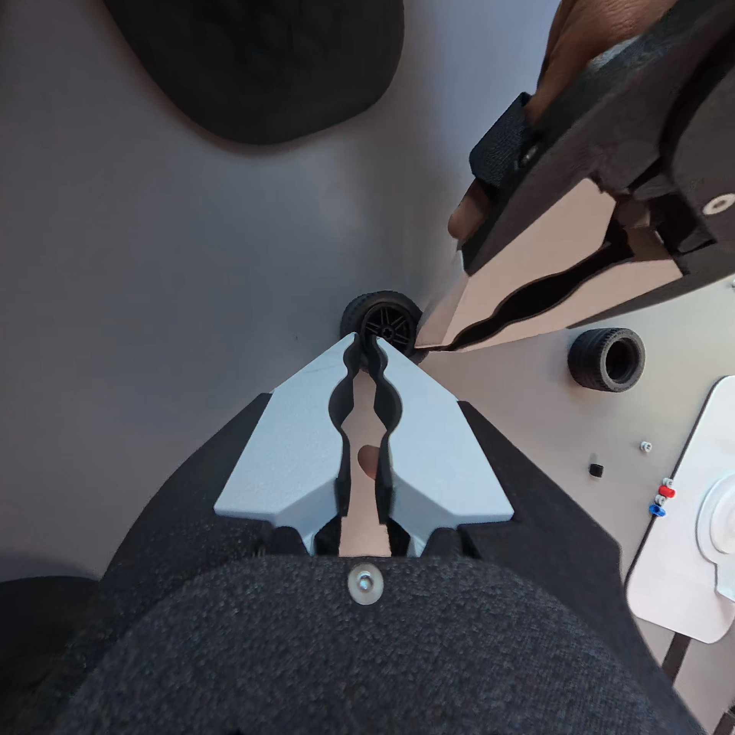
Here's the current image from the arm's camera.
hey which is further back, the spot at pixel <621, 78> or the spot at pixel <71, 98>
spot at pixel <71, 98>

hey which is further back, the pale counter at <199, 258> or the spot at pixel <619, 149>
pale counter at <199, 258>

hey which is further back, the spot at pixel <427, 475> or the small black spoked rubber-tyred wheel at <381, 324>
small black spoked rubber-tyred wheel at <381, 324>

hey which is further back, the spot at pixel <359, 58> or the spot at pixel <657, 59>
spot at pixel <359, 58>

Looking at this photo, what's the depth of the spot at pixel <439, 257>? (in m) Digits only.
0.183

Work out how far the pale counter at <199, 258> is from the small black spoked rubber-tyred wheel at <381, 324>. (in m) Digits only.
0.093

